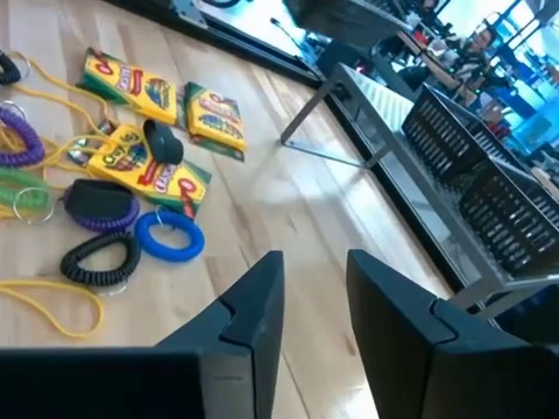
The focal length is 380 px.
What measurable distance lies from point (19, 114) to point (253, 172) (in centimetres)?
23.2

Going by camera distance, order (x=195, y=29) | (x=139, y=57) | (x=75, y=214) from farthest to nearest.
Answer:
(x=195, y=29)
(x=139, y=57)
(x=75, y=214)

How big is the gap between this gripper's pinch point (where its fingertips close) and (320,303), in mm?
287

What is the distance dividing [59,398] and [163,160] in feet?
1.057

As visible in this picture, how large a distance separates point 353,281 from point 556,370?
0.211ft

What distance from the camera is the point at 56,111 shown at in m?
0.331

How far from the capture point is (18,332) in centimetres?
21.3

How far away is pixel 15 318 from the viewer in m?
0.216

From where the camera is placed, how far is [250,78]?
0.629 m

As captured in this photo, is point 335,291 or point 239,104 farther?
point 239,104

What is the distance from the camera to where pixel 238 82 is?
1.938ft

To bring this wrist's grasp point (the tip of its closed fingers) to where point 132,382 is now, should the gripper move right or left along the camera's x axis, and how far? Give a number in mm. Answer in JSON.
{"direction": "left", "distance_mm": 27}

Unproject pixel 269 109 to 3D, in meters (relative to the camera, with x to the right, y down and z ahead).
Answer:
(-0.015, -0.154, 0.591)

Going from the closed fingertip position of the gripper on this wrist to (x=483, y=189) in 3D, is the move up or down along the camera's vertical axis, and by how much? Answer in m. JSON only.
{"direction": "up", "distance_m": 0.037}

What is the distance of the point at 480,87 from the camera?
300.1 centimetres

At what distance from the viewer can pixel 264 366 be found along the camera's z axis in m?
0.069

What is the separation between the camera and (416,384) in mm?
65

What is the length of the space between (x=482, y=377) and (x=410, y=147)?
1.291 feet

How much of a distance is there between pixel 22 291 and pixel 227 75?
44.4 centimetres

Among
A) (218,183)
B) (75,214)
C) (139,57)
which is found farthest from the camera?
(139,57)

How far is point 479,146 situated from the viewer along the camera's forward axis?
35.3cm

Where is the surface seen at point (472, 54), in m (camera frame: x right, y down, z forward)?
(1.531, -1.234, 2.963)

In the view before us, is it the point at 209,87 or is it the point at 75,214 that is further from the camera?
the point at 209,87

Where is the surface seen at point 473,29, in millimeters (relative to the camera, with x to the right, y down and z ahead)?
(1533, -1422, 2946)

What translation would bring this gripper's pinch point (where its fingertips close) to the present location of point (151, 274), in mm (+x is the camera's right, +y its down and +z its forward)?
(-109, 30, 181)

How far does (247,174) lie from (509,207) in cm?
26.8
